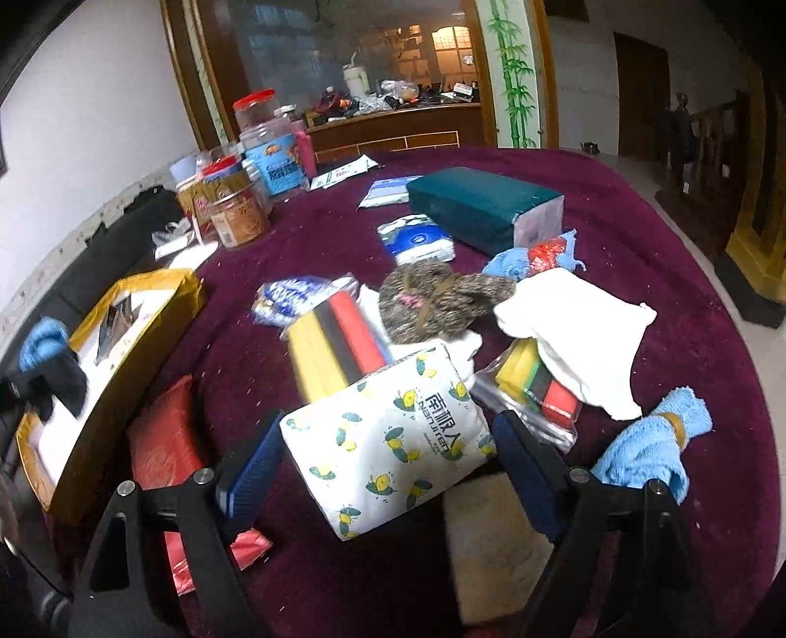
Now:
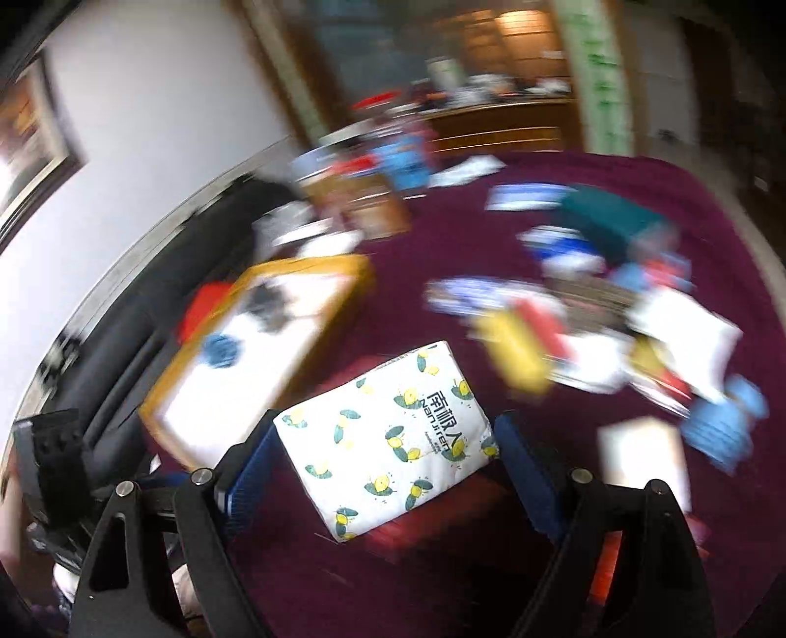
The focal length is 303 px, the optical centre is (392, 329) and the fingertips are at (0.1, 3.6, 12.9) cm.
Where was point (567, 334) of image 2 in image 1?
[377, 337]
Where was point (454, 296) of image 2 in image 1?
[274, 303]
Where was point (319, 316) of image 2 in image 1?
[137, 336]
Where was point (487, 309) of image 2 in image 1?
[295, 317]
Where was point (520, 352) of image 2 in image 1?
[309, 366]
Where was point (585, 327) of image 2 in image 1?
[403, 326]
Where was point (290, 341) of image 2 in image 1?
[112, 363]
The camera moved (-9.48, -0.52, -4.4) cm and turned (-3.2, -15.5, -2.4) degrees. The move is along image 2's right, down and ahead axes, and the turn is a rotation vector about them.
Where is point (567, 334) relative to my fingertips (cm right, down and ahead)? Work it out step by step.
In image 1: (377, 337)
Lens distortion: too large to triangulate
Depth ≈ 20.9 cm
Right of the camera ≈ 13.7 cm
Down from the camera ≈ 0.4 cm
From the fingertips = (right, down, depth) − fingertips = (13.7, 0.4, 20.9) − (0.1, 3.6, 12.9) = (13.6, -3.2, 8.0) cm
Between the fingers? no
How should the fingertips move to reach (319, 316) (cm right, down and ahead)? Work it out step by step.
In image 1: (137, 336)
Lens distortion: too large to triangulate
Depth ≈ 35.0 cm
Right of the camera ≈ -8.7 cm
Down from the camera ≈ -1.6 cm
From the fingertips = (right, down, depth) − fingertips = (-8.7, -1.6, 35.0) − (0.1, 3.6, 12.9) = (-8.8, -5.2, 22.1) cm
Between the fingers? no
